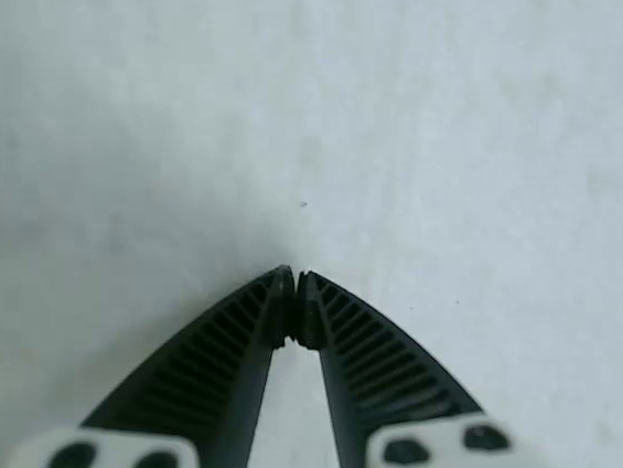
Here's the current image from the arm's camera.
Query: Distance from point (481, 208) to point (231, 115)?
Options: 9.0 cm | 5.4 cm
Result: 9.0 cm
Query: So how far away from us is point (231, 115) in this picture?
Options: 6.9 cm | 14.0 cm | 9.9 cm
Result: 14.0 cm
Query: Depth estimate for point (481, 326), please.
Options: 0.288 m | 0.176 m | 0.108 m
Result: 0.176 m
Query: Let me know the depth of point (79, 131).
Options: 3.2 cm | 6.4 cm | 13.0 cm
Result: 13.0 cm
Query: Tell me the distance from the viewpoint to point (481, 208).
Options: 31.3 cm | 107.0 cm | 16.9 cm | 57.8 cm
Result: 16.9 cm
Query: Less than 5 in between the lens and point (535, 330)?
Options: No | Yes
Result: No
